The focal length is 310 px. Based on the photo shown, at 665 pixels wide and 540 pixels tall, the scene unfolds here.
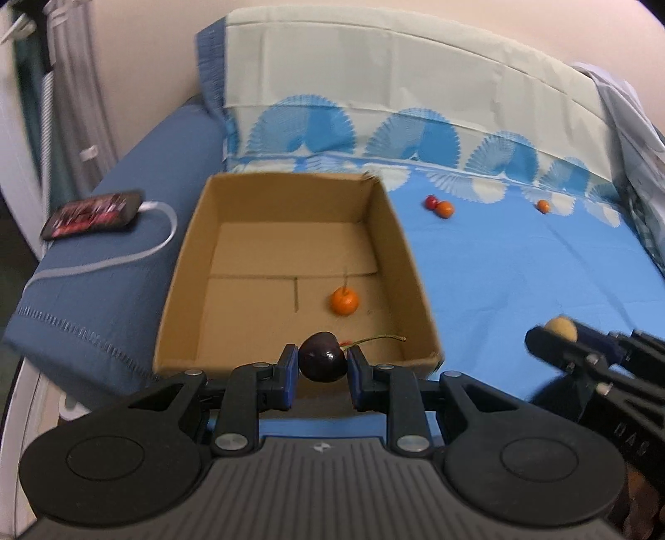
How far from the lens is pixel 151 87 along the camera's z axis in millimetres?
739

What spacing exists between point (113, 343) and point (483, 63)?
0.97 meters

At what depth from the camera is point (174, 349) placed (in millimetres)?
300

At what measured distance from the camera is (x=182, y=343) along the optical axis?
32.5cm

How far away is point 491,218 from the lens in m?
0.66

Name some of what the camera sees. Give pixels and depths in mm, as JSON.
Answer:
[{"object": "dark cherry", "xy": [323, 362], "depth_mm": 138}, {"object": "cardboard box", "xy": [396, 273], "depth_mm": 422}, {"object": "bed sheet", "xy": [520, 270], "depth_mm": 550}]

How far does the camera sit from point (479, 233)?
24.35 inches

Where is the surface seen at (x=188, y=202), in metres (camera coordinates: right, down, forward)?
(-0.219, -0.122, 0.455)

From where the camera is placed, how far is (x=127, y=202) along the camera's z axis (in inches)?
13.62

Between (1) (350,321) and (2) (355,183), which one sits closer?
(1) (350,321)

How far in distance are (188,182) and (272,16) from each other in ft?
1.55

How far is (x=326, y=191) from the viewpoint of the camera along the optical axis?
20.32 inches

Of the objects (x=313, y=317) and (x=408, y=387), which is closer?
(x=408, y=387)

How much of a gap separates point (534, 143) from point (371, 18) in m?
0.59

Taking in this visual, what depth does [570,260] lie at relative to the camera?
581 mm

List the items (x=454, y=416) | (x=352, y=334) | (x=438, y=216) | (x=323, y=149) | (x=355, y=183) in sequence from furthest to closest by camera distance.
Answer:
(x=323, y=149)
(x=438, y=216)
(x=355, y=183)
(x=352, y=334)
(x=454, y=416)

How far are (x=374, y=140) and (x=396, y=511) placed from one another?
31.48 inches

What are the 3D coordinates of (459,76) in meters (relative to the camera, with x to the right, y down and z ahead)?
(0.353, -0.529, 0.624)
